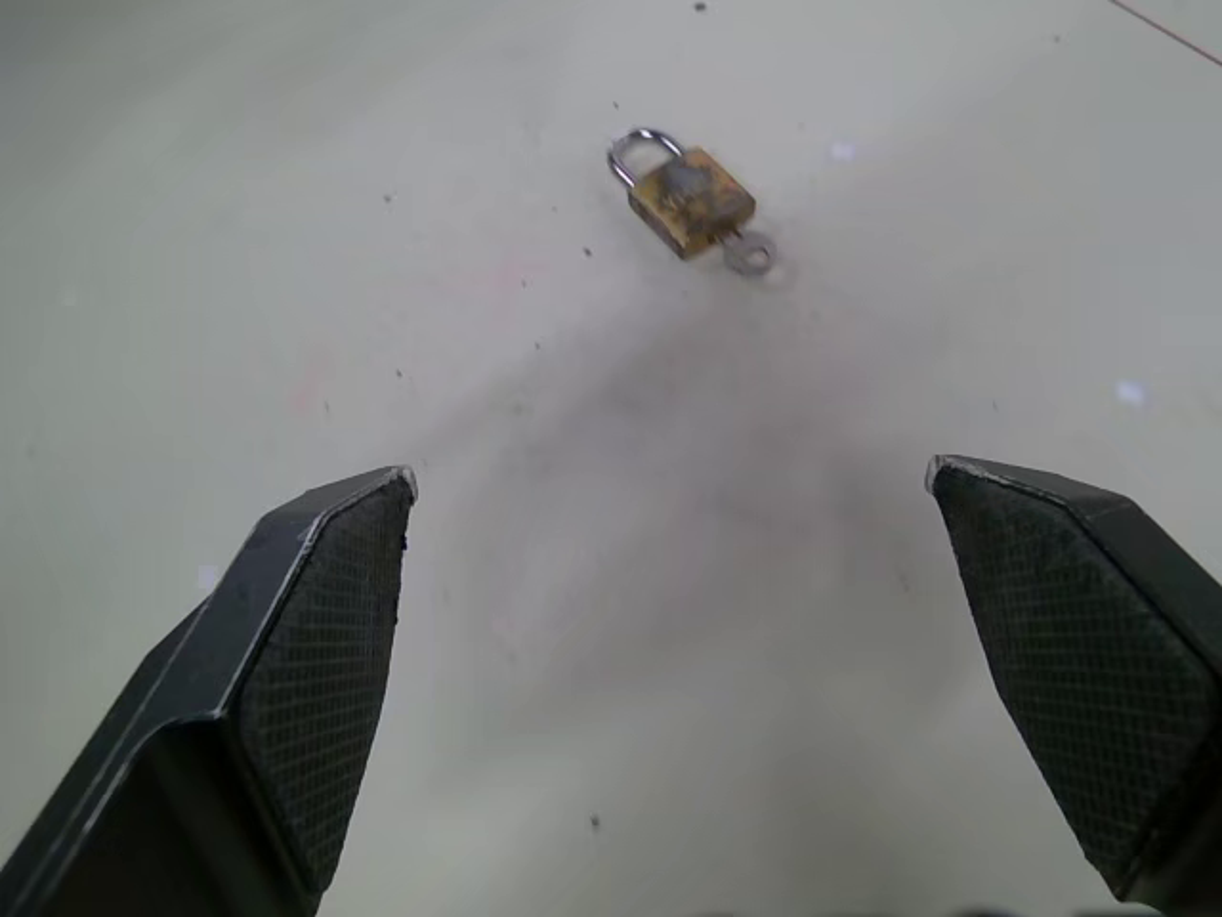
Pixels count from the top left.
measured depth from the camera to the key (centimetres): 18.0
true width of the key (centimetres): 1.4
